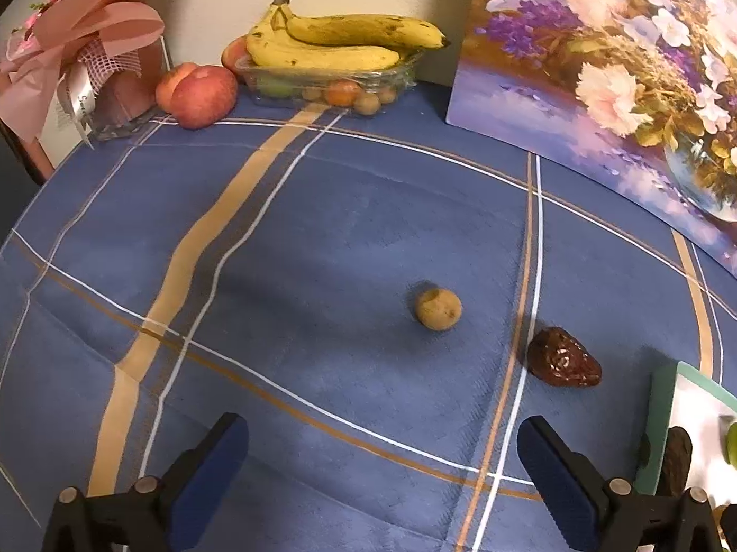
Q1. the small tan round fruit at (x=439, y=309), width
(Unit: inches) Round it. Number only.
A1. 1

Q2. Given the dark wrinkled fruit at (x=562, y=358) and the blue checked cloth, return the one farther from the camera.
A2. blue checked cloth

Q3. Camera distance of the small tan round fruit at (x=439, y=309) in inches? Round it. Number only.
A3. 7

